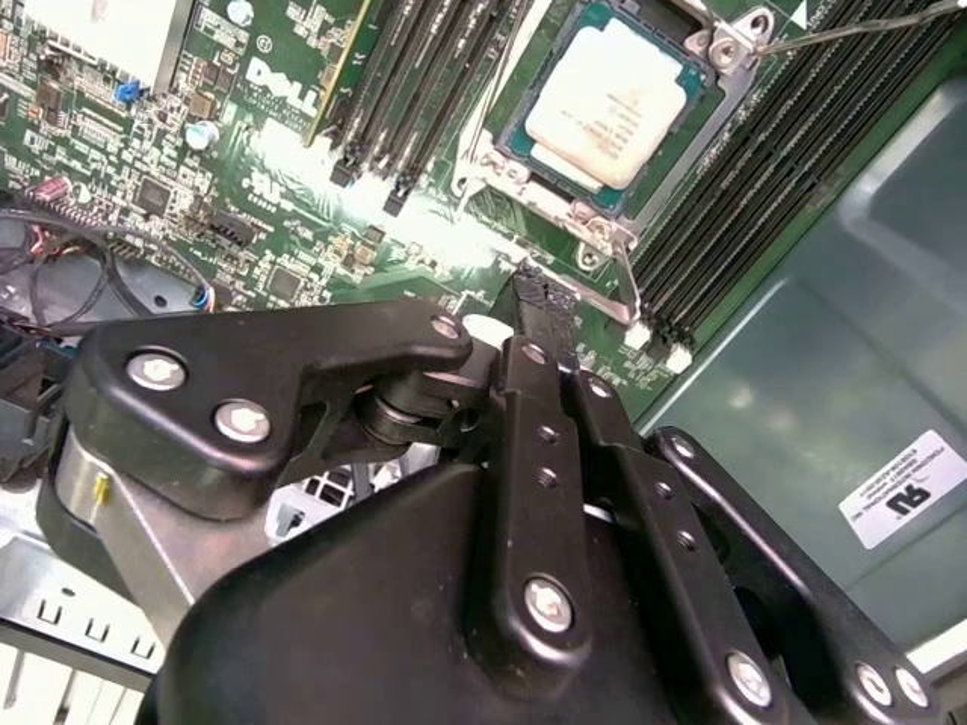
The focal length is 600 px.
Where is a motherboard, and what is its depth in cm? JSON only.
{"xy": [330, 151], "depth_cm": 20.4}
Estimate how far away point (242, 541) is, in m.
0.069
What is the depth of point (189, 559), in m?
0.064
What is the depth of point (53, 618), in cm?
23.5
